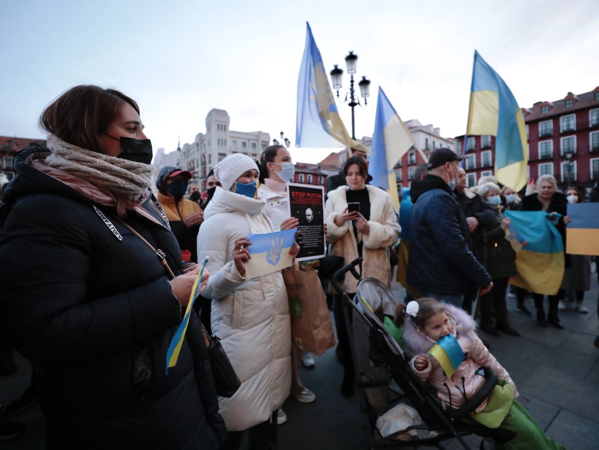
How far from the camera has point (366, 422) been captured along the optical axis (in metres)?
2.07

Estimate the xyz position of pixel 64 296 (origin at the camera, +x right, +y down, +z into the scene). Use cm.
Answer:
(-69, 21, 89)

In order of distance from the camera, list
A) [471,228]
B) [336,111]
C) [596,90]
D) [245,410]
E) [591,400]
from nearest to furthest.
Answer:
1. [245,410]
2. [591,400]
3. [471,228]
4. [336,111]
5. [596,90]

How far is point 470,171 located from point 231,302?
54.4 m

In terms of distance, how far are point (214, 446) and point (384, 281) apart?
2384 mm

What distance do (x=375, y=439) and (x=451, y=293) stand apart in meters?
1.51

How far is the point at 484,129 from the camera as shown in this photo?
4643mm

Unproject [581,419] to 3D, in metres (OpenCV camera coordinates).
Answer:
(2.37, 1.63, 2.51)

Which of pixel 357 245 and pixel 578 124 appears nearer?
pixel 357 245

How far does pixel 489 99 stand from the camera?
4693mm

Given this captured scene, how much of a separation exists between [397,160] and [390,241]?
1.94 m

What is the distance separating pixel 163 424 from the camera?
3.62 ft

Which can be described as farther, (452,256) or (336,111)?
(336,111)

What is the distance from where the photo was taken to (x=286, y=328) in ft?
7.14

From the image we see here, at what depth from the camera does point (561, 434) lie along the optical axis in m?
2.37

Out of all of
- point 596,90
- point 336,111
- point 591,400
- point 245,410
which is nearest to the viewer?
point 245,410

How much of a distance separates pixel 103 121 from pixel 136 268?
0.60 m

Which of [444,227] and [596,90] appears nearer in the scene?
[444,227]

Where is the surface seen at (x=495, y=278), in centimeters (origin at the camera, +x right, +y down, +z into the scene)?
(289, 78, 440)

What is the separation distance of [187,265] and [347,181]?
2475 millimetres

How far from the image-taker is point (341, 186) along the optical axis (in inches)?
141

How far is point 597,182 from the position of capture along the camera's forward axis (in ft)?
14.3

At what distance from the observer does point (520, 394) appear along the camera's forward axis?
2.86m
